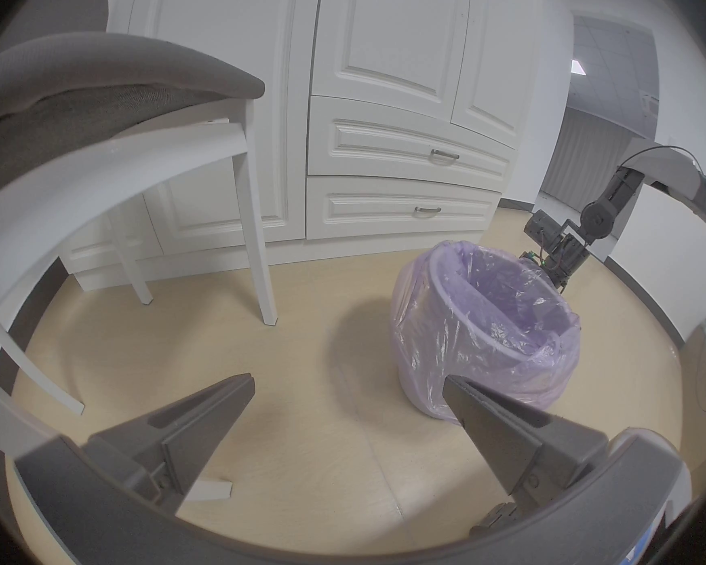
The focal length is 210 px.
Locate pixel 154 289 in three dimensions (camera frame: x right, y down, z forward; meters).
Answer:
(-0.565, 0.024, 0.451)

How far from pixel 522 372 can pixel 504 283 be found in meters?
0.20

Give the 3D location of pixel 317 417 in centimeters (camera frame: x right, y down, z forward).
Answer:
(-5.7, 22.7, 31.3)

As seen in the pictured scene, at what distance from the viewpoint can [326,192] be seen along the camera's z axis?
0.51 metres

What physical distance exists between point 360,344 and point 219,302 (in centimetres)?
35.9

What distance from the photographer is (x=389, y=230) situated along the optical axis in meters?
0.66

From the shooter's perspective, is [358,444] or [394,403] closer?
[358,444]

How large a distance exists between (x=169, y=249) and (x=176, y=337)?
24.0 centimetres

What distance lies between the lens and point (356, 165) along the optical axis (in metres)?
0.48

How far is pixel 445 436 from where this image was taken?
0.30 m

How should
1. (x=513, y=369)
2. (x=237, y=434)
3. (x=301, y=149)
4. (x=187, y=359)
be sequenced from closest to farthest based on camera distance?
(x=513, y=369)
(x=237, y=434)
(x=187, y=359)
(x=301, y=149)

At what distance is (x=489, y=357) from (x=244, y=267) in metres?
0.61

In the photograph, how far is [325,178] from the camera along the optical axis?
1.579 ft

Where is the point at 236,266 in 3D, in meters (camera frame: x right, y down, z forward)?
(-0.337, -0.046, 0.557)

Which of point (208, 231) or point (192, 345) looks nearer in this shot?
point (192, 345)

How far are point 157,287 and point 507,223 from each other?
1932 mm

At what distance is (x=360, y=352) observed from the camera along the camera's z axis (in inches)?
16.63

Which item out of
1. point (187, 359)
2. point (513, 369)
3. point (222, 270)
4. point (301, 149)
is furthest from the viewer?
point (222, 270)

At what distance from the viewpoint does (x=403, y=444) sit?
0.29 meters

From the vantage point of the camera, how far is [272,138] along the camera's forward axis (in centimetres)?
37.7

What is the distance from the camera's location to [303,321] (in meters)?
0.46

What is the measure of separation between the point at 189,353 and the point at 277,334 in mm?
194

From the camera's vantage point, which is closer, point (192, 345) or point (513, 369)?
point (513, 369)
